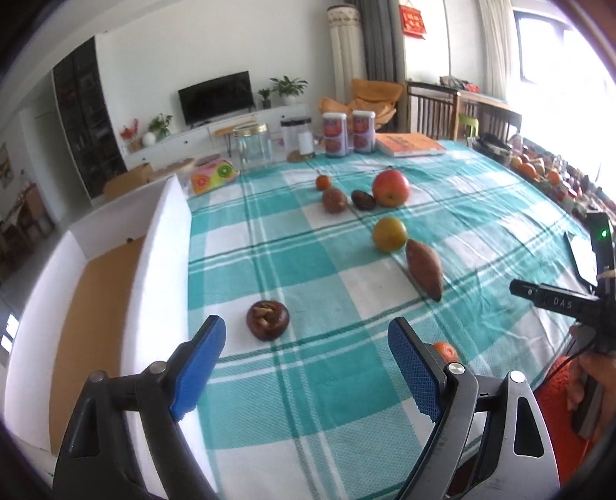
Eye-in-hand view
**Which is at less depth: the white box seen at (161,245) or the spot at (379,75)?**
white box seen at (161,245)

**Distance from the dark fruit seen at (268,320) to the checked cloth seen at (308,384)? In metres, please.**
0.076

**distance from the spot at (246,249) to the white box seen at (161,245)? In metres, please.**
0.136

